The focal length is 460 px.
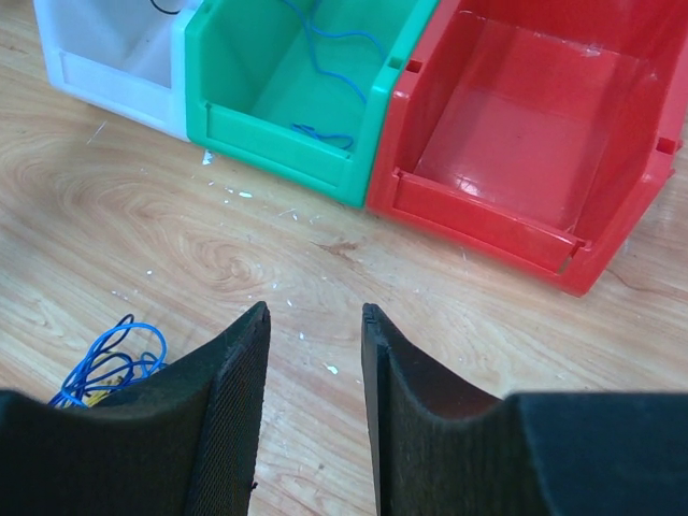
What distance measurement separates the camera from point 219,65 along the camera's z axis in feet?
0.878

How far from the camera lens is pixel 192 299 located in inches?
11.17

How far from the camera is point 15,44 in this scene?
37.4 cm

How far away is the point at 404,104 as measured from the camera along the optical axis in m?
0.216

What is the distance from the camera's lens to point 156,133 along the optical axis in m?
0.326

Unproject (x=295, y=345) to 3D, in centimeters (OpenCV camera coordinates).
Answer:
(-2.8, 5.0, 26.6)

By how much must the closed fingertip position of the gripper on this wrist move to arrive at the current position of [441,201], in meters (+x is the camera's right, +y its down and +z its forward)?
(0.058, -0.047, 0.086)

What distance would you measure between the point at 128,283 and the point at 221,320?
70mm

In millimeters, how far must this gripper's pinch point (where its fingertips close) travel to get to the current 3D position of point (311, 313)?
123

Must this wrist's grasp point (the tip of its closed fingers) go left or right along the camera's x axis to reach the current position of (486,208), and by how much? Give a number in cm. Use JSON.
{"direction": "right", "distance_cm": 7.9}

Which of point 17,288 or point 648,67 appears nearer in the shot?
point 648,67

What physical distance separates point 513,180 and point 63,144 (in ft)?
1.038

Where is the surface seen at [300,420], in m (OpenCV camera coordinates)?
(-0.024, 0.089, 0.253)

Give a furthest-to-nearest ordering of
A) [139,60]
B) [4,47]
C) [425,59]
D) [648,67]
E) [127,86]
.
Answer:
1. [4,47]
2. [139,60]
3. [127,86]
4. [648,67]
5. [425,59]

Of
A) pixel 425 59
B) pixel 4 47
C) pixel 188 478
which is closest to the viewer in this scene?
pixel 188 478

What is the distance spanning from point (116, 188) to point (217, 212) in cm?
7.9

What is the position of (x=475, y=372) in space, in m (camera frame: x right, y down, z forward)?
(0.070, 0.061, 0.249)

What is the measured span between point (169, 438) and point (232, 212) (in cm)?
25.1

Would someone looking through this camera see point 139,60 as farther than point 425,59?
Yes

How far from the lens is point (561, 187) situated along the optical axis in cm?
27.2

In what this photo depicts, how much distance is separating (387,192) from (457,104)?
0.097m

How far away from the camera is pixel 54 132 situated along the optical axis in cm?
34.0

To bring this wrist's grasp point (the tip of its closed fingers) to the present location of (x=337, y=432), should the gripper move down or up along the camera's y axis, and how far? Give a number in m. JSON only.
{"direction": "down", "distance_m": 0.075}

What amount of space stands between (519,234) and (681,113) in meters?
0.082

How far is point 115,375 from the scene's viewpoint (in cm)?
27.3

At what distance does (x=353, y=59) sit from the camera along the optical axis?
0.319 metres

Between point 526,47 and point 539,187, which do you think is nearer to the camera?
point 539,187
